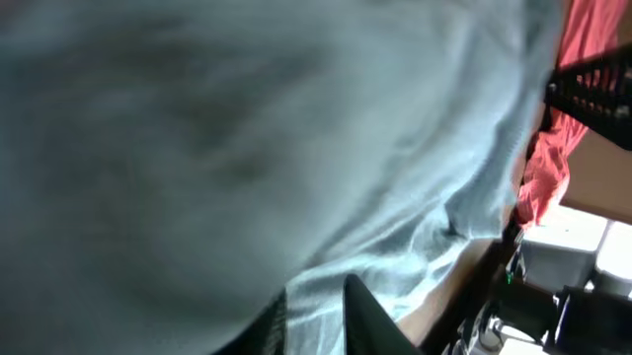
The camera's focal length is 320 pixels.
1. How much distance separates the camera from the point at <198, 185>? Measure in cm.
About 8.8 cm.
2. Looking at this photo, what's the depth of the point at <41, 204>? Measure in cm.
About 6.6 cm.
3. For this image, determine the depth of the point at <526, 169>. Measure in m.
About 0.513 m.
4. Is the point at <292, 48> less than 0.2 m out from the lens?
Yes.
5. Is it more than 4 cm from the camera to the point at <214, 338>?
Yes.
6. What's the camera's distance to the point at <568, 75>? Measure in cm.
About 22.5 cm.
